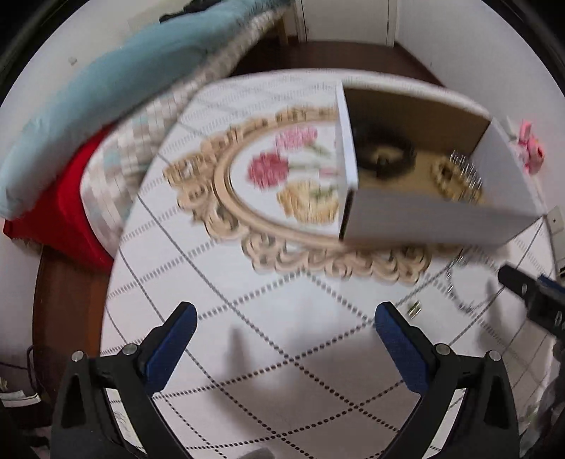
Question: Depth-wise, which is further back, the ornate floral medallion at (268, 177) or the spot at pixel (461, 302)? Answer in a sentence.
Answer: Of the two, the ornate floral medallion at (268, 177) and the spot at pixel (461, 302), the farther is the ornate floral medallion at (268, 177).

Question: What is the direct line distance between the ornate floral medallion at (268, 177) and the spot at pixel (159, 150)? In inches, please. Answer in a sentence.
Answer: The ornate floral medallion at (268, 177) and the spot at pixel (159, 150) are 7.2 inches apart.

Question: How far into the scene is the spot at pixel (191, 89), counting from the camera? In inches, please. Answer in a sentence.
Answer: The camera is separated from the spot at pixel (191, 89) by 13.3 inches.

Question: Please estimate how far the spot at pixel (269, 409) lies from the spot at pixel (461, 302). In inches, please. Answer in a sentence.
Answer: Going straight from the spot at pixel (269, 409) to the spot at pixel (461, 302) covers 6.9 inches.

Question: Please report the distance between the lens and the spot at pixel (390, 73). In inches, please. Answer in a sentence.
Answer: The distance from the camera to the spot at pixel (390, 73) is 40.1 inches.

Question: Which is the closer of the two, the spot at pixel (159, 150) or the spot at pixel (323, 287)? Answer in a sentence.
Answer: When the spot at pixel (159, 150) and the spot at pixel (323, 287) are compared by distance to the camera, the closer is the spot at pixel (323, 287).

